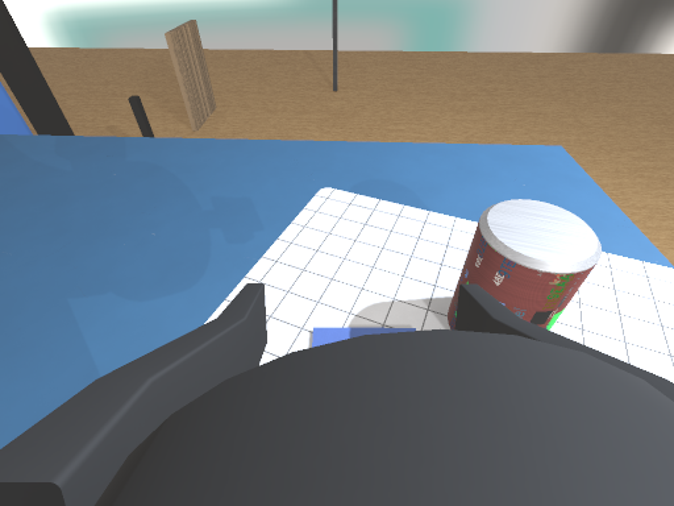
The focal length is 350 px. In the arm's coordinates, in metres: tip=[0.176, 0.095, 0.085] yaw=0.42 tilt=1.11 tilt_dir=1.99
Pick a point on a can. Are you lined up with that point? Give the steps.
Can: pixel (529, 258)
Where the gripper would land if it went straight down: (351, 454)
Gap right in the image ≈ 0.106 m
Gap up in the image ≈ 0.070 m
Image right, in the arm's axes = (cos(yaw), sin(yaw)) = (cos(0.42), sin(0.42)) = (0.913, 0.408)
Image up, in the arm's axes = (-sin(yaw), cos(yaw)) = (-0.408, 0.913)
Move = gap right × image right + gap up × image up = 0.106 × (0.913, 0.408) + 0.070 × (-0.408, 0.913) = (0.068, 0.107) m
Goal = tip + move = (0.176, 0.095) + (0.068, 0.107) = (0.244, 0.202) m
Length of the move = √(0.068² + 0.107²) = 0.127 m
Lined up (within 0.02 m)? 0.127 ≥ 0.02, so no
